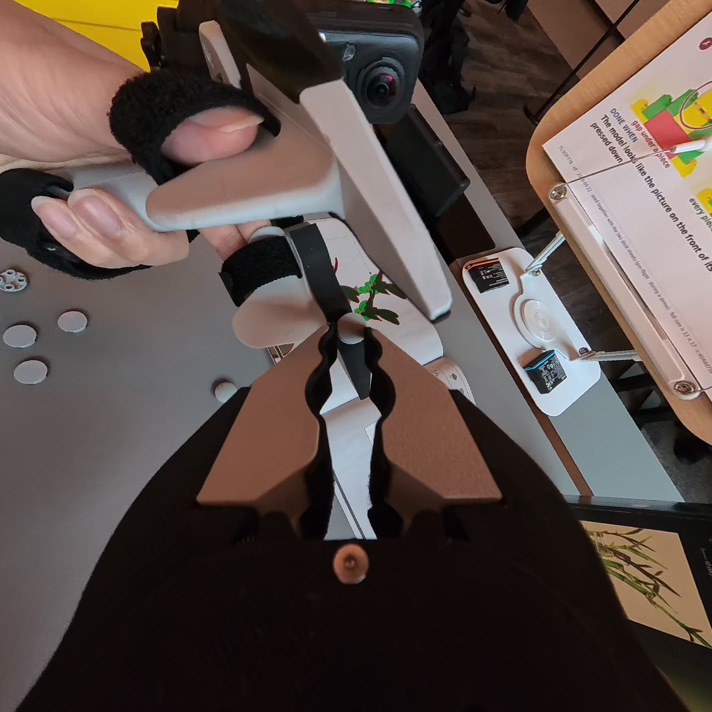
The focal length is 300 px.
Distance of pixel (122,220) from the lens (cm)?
11.0
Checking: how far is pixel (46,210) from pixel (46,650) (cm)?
22.7
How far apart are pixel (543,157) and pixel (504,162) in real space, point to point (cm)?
223.8
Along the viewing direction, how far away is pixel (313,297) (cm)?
15.6
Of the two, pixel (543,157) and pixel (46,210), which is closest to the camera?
pixel (46,210)
